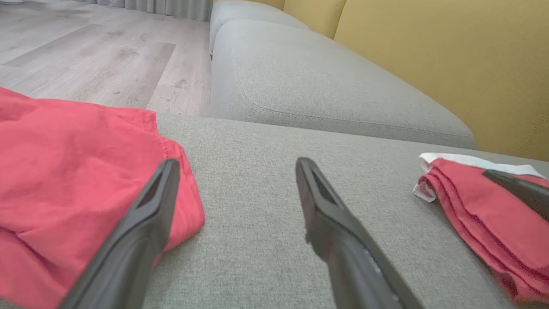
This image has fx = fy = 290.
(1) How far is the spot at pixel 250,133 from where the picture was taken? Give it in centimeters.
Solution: ~35.3 cm
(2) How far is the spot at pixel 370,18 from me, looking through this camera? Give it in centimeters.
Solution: ~125.9 cm
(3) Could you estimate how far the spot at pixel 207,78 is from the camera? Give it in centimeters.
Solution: ~159.8 cm
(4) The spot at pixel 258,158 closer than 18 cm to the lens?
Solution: no
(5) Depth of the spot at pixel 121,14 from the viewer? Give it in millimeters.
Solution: ~2703 mm
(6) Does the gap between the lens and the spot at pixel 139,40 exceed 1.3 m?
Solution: yes
